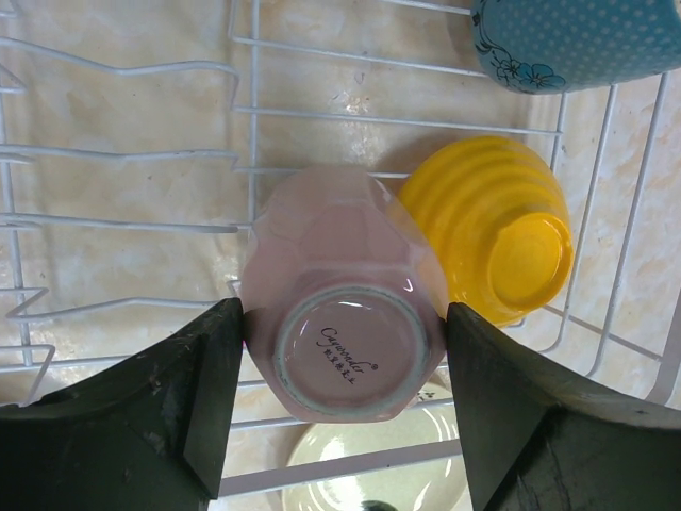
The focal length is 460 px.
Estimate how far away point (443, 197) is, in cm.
25.0
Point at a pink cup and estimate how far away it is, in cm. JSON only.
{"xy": [343, 279], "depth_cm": 12.5}
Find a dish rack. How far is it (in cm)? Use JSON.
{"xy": [7, 154], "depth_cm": 22.2}
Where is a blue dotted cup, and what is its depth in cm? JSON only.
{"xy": [555, 45], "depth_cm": 20.6}
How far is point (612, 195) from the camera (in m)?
0.345
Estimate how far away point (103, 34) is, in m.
0.220
